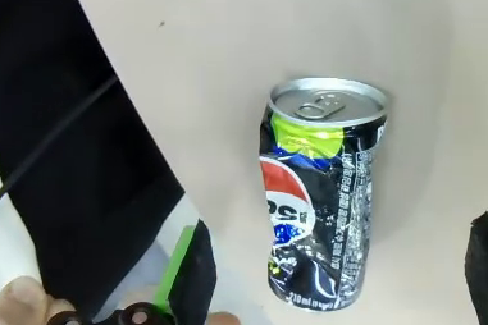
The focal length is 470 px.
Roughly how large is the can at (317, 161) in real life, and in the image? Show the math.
Physical size ≈ 11.2 cm
Opposite edges: (298, 306), (329, 78)
Size in the image = √((329 - 298)² + (306 - 78)²) = 230 px
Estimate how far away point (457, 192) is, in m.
0.223
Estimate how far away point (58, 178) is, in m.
0.294
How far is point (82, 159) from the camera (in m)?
0.311
